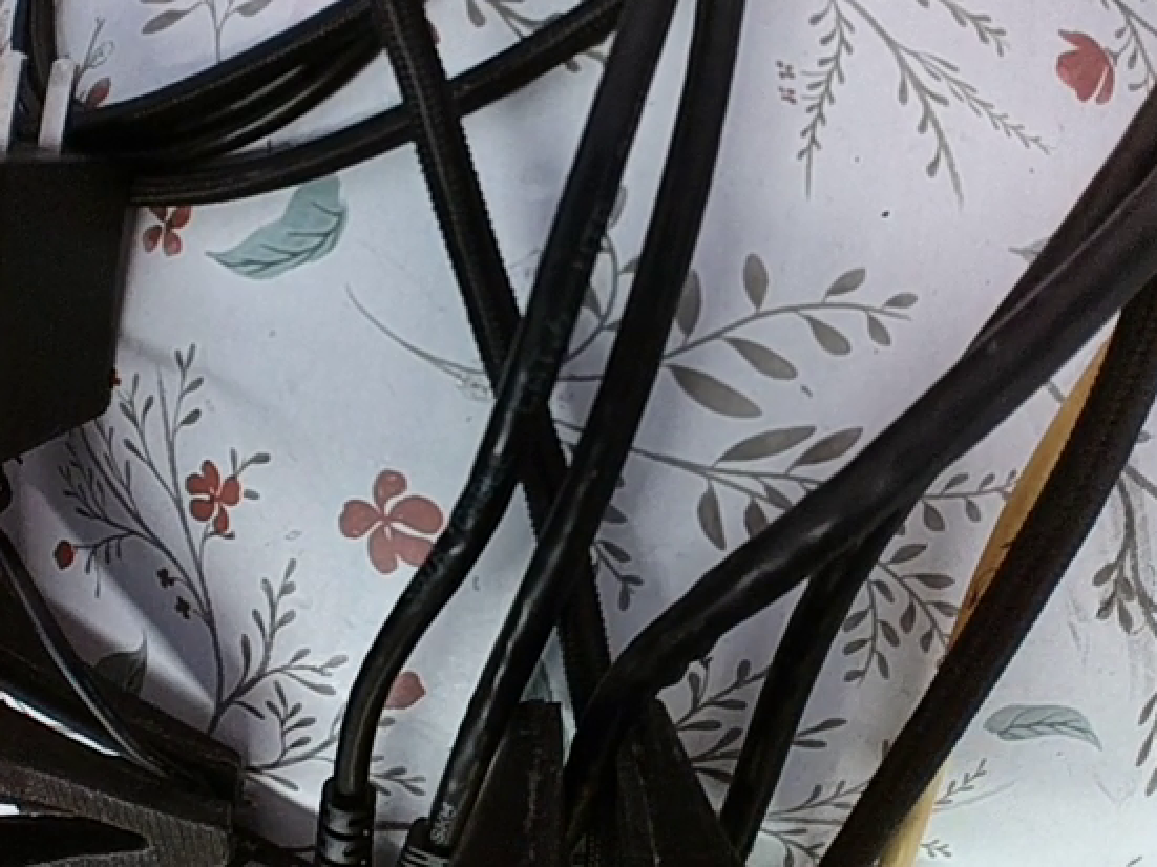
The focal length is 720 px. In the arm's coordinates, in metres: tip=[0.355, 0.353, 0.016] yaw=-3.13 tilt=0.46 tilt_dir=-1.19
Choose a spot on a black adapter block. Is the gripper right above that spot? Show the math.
Black adapter block: at (13, 292)
Spot straight below the gripper: (592, 727)
Gap right in the picture: about -0.088 m
Gap up in the picture: about 0.066 m
Picture right, in the arm's axes = (cos(yaw), sin(yaw)) = (cos(-3.13), sin(-3.13)) = (-1.000, -0.012)
Picture up, in the arm's axes = (-sin(yaw), cos(yaw)) = (0.012, -1.000)
Move = gap right * picture right + gap up * picture up = -0.088 * (-1.000, -0.012) + 0.066 * (0.012, -1.000) = (0.089, -0.065) m
Target = tip + move = (0.355, 0.353) + (0.089, -0.065) = (0.444, 0.288) m
Distance to move = sqrt(0.089^2 + (-0.065)^2) = 0.110 m
Lined up (within 0.02 m)? 0.110 >= 0.02, so no
